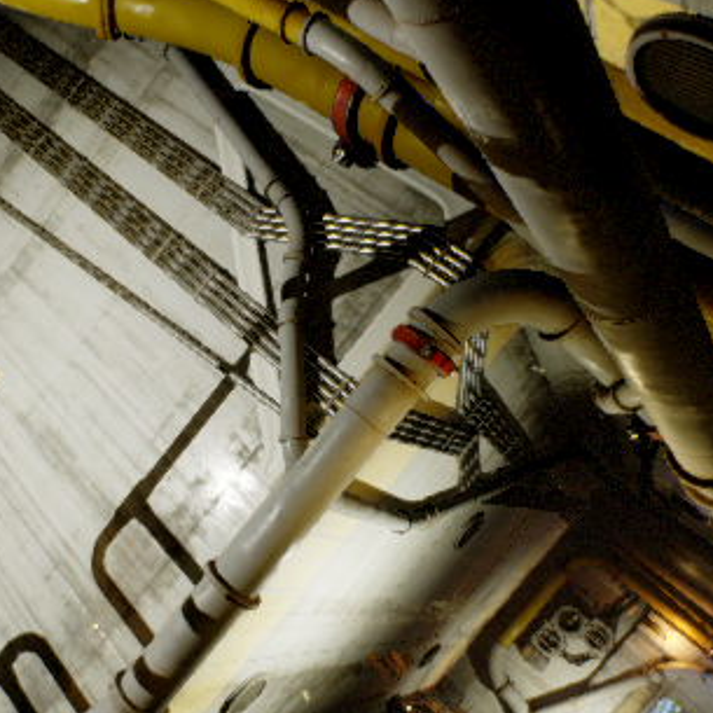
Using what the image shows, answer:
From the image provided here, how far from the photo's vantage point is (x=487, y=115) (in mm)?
2647

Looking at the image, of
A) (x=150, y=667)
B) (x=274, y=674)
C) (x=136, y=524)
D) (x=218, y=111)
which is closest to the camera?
(x=150, y=667)

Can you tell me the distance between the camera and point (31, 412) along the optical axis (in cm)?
892

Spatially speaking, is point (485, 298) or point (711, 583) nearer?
point (485, 298)

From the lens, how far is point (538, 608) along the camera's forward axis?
896 inches

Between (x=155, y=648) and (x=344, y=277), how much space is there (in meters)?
4.16

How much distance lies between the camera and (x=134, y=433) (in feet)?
27.2

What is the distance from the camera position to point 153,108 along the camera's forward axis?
9.70m

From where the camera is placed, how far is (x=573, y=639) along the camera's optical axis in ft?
73.8

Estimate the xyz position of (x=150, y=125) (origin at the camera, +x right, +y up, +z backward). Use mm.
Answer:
(-2661, 2951, -9440)

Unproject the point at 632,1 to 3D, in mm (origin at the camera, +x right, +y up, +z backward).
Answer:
(1274, 1665, -3717)

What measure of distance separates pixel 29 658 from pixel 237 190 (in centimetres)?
577

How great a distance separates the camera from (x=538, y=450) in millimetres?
14402

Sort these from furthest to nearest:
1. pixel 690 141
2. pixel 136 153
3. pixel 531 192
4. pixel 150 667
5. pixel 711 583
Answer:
pixel 711 583, pixel 136 153, pixel 150 667, pixel 690 141, pixel 531 192

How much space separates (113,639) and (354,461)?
3.35m

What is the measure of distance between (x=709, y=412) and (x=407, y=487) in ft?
19.0

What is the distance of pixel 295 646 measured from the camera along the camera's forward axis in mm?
10697

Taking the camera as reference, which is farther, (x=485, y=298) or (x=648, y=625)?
(x=648, y=625)

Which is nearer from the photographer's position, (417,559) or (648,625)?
(417,559)

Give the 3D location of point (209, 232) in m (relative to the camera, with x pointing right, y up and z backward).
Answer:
(-1.77, 1.46, -8.78)

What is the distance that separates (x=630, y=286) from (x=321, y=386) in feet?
14.3

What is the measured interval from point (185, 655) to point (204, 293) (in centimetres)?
385

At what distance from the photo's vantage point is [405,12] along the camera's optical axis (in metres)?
2.34
